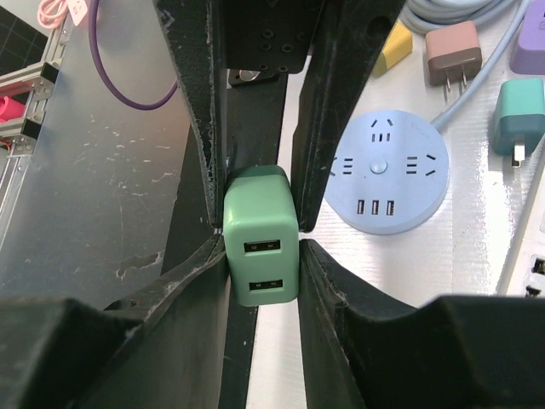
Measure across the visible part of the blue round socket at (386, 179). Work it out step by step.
Physical size ≈ 11.0 cm
Edge pixels: (384, 234), (390, 110)
Apparent size = √((390 - 384)² + (234 - 110)²) = 124 px
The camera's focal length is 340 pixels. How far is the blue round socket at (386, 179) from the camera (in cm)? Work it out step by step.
Distance = focal length × physical size / apparent size = 340 × 11.0 / 124 = 30.2 cm
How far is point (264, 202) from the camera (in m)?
0.118
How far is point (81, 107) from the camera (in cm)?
57.6
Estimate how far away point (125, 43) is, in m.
0.571
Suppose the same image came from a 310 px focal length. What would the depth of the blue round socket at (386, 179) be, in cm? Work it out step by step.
Distance = focal length × physical size / apparent size = 310 × 11.0 / 124 = 27.5 cm
